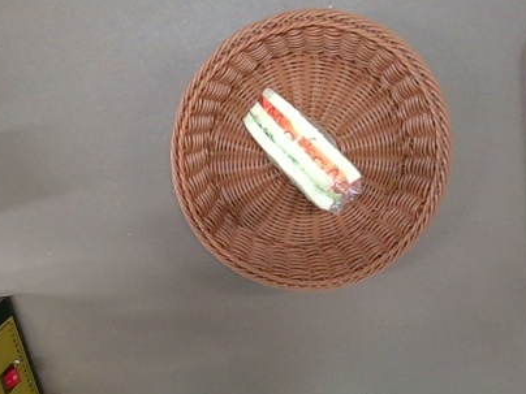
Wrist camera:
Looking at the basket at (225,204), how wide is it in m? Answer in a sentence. The true width of the basket at (225,204) is 0.290 meters.
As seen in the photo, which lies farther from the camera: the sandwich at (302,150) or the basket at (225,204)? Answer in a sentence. Depth comparison of the sandwich at (302,150) and the basket at (225,204): the farther is the basket.
